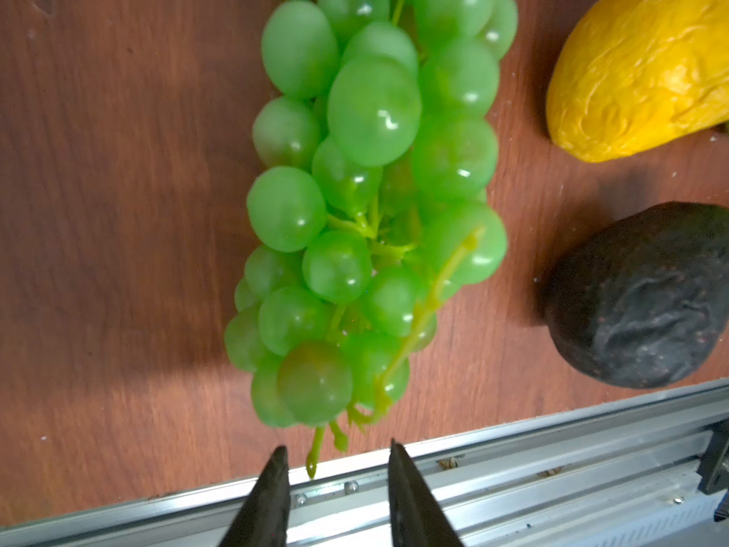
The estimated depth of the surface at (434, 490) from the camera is 20 centimeters.
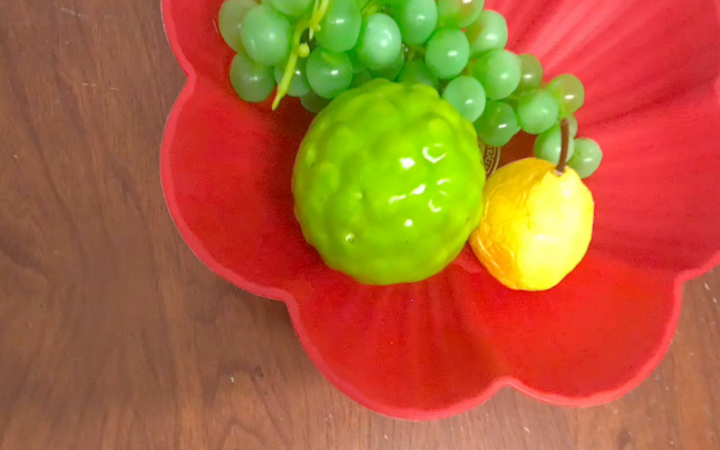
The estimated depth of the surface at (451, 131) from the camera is 17 centimeters.
